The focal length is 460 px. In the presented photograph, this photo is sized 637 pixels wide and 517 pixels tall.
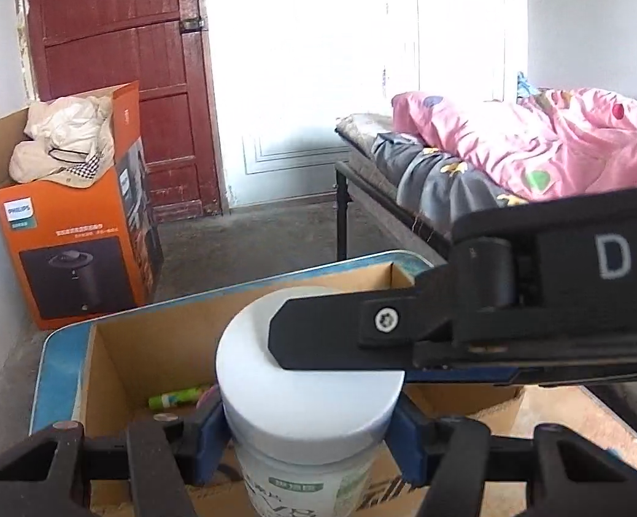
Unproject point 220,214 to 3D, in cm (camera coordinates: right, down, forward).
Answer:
(-46.8, -21.4, 215.0)

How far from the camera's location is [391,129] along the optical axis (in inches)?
49.00

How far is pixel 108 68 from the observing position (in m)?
1.74

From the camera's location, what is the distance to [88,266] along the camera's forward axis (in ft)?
4.26

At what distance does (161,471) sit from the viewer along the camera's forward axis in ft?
0.25

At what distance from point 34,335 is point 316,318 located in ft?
5.21

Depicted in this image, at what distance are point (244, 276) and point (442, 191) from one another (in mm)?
951

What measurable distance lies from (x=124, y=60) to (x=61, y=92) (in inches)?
12.62

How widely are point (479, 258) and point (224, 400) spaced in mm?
76

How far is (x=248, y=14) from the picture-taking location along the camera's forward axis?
181.0 centimetres

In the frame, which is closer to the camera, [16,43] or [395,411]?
[395,411]

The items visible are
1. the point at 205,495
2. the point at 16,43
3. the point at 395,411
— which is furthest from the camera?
the point at 16,43

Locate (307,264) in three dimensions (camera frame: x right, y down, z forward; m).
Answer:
(-0.042, 0.020, 1.704)

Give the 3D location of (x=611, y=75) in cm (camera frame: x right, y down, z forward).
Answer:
(175.7, -113.0, 218.6)

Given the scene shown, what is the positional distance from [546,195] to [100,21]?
6.083 feet

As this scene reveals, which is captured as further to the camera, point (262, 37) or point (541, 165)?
point (262, 37)

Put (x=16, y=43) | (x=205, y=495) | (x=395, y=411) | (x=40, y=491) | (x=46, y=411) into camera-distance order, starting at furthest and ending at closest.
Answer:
1. (x=16, y=43)
2. (x=46, y=411)
3. (x=205, y=495)
4. (x=395, y=411)
5. (x=40, y=491)

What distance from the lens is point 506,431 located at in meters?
0.30

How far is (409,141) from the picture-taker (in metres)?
1.10

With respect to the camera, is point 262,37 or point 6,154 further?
point 262,37

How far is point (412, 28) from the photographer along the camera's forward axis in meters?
2.00

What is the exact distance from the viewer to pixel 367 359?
0.331ft

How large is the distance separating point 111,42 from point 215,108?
1.873ft
